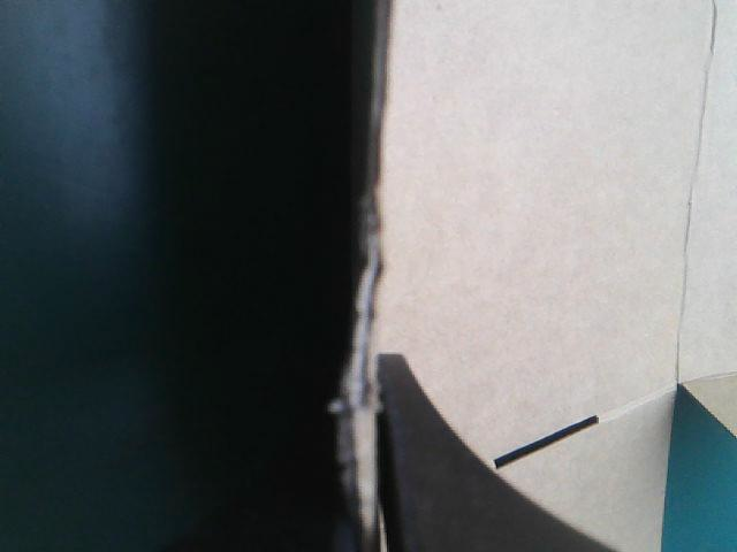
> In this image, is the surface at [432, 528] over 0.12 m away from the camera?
nope
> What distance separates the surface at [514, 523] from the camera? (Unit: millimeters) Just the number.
62
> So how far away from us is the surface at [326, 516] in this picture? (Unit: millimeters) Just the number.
64
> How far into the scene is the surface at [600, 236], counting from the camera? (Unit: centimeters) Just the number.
22.2
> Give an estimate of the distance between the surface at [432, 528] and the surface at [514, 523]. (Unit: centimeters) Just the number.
0.9
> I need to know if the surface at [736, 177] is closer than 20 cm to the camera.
nope
